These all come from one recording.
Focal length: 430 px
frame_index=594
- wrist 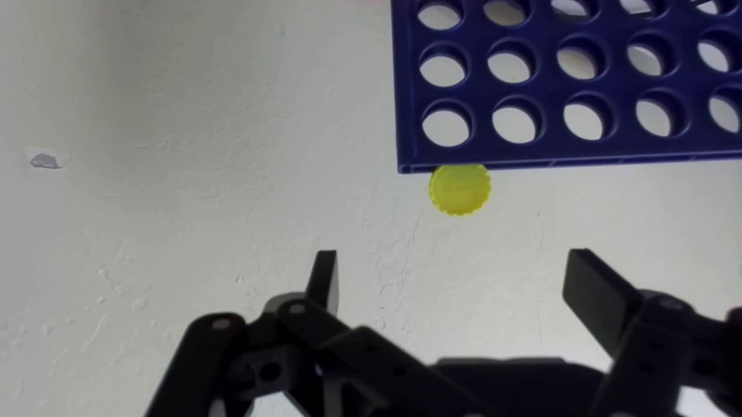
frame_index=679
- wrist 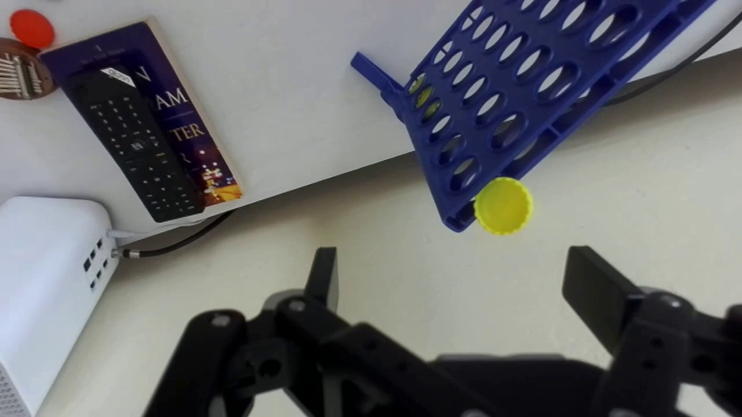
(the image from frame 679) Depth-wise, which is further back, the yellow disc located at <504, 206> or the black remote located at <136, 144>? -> the black remote
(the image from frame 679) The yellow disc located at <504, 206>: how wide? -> I'd say 0.03 m.
